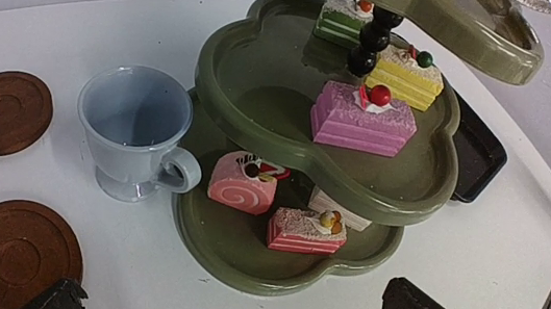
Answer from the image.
What horizontal direction, left or right, takes the pale blue cup at (134,108) to the green cake at (341,22) in this picture?
right

Using the olive-green three-tier stand at (264,69) as the anchor, say whether the pink cake at (371,129) is right or left of it in the image.
right

quick one: in the image, would the pink cake at (371,129) go down or up to get to the green cake at (341,22)?
up

